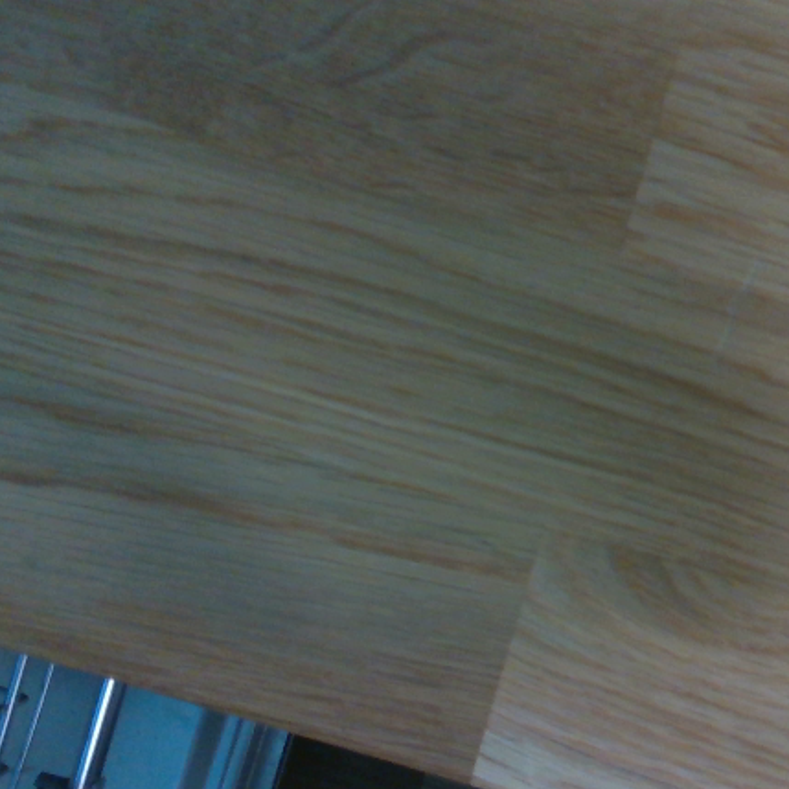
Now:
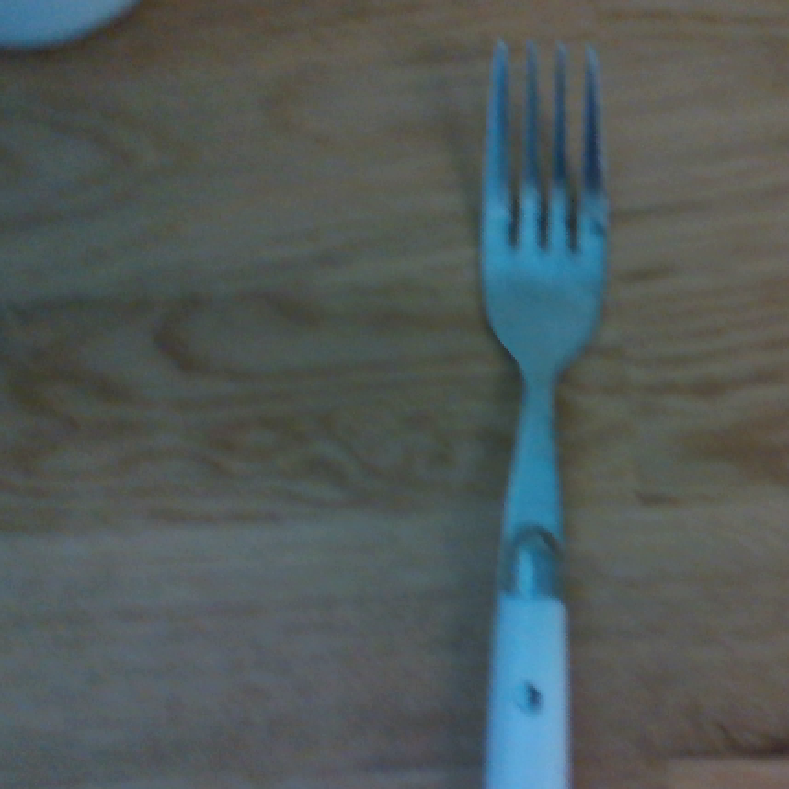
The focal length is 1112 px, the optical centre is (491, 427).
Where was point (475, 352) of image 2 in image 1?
out of view
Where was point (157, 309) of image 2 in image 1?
out of view
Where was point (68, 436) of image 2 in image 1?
out of view
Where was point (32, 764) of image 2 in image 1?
out of view
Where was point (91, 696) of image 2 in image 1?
out of view
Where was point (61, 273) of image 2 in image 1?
out of view
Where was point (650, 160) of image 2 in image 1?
out of view
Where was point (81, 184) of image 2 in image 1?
out of view
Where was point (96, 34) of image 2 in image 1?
out of view
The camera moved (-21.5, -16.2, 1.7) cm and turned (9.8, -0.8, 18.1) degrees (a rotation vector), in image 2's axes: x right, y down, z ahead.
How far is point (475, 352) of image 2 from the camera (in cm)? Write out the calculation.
In image 1: out of view, so can't triangulate
Estimated depth ≈ 25.1 cm
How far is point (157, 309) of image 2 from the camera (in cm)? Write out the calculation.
In image 1: out of view, so can't triangulate
Estimated depth ≈ 25.9 cm
